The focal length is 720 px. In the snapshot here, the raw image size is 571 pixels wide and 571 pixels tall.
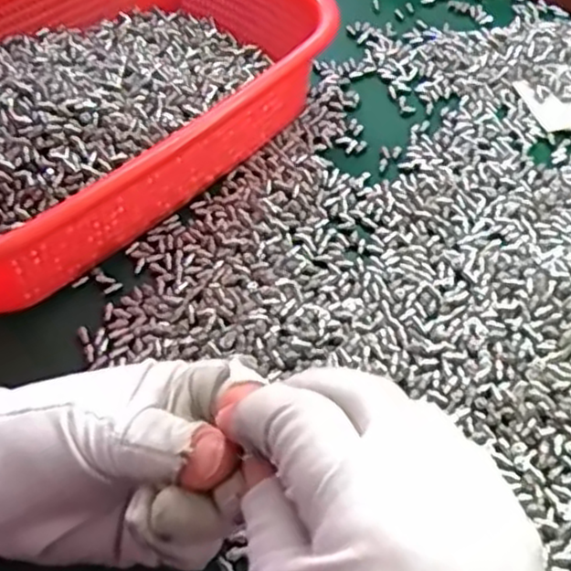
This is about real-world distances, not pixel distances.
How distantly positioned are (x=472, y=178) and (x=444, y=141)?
0.036m

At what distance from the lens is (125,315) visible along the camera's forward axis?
0.371 metres

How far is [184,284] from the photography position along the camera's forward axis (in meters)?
0.381

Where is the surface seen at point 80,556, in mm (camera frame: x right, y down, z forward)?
(-74, 97, 274)

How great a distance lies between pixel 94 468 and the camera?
25.1 cm

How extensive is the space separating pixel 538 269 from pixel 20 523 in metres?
0.270

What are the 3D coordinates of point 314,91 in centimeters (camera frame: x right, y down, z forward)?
(2.0, -13.0, 47.1)

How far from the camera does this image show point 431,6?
0.539 meters

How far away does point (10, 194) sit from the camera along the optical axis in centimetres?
38.3

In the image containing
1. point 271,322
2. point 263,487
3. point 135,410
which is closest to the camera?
point 263,487

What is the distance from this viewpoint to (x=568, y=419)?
33.2cm

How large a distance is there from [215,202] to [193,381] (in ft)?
0.532

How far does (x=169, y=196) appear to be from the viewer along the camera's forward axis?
39.1 cm

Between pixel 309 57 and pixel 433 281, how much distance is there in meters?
0.143

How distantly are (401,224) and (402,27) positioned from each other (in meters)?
0.199

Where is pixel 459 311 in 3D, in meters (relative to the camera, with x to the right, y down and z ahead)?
(0.089, 0.012, 0.370)

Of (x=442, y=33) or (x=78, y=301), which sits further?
(x=442, y=33)

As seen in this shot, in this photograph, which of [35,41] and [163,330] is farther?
[35,41]

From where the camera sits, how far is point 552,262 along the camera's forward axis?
15.02 inches

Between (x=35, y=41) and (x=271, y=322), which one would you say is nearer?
(x=271, y=322)

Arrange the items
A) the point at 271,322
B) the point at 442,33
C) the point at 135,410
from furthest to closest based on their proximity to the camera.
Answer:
the point at 442,33
the point at 271,322
the point at 135,410

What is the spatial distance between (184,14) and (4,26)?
12.3 cm

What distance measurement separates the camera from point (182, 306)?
1.213 feet
